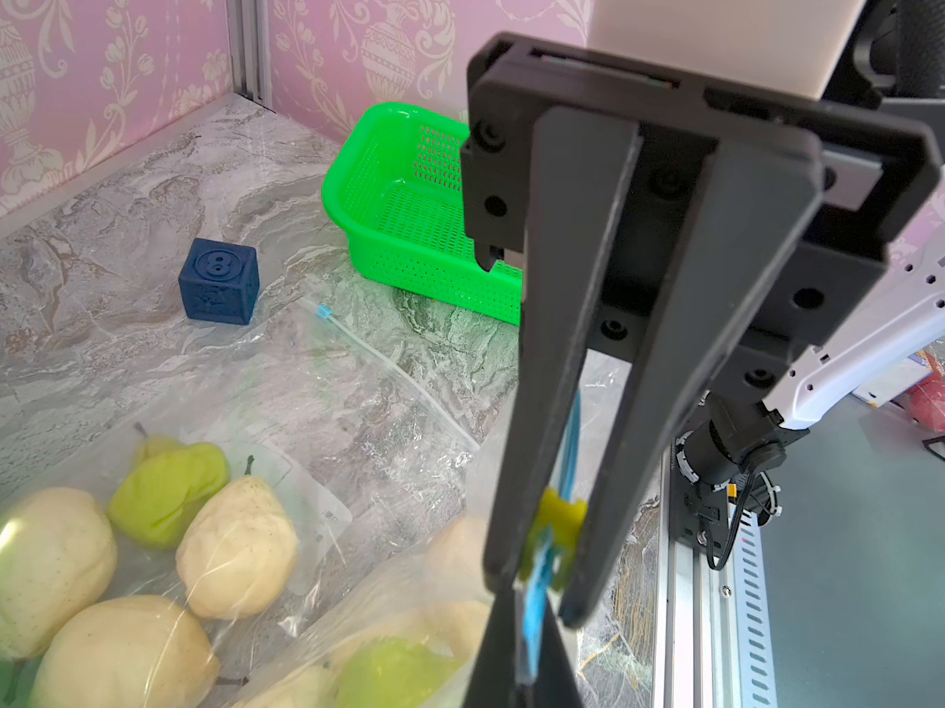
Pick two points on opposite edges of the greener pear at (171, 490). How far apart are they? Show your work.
Physical span ≈ 5.1 cm
Edges: (133, 464), (198, 509)
Span in the image = √((198 - 133)² + (509 - 464)²) = 79 px
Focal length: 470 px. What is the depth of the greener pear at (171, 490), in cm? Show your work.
Depth = focal length × physical span / span in the image = 470 × 5.1 / 79 = 30.3 cm
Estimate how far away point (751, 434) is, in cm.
45.3
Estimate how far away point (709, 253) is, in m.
0.079
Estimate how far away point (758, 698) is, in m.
0.437
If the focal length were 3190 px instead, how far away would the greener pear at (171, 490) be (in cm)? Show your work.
Depth = focal length × physical span / span in the image = 3190 × 5.1 / 79 = 205.9 cm
